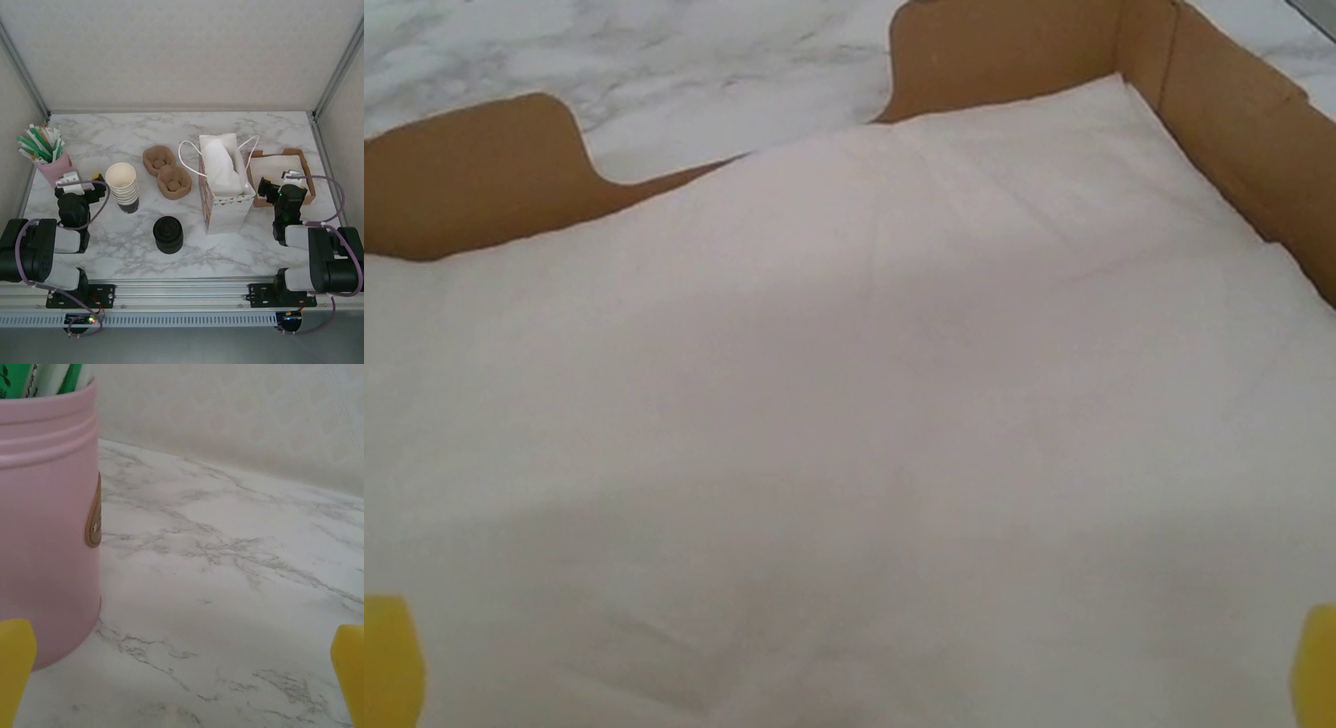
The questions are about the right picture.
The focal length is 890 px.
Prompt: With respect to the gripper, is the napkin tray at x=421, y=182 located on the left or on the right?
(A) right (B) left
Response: (B)

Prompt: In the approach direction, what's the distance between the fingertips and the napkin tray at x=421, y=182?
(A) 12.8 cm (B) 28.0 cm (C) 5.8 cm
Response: (A)

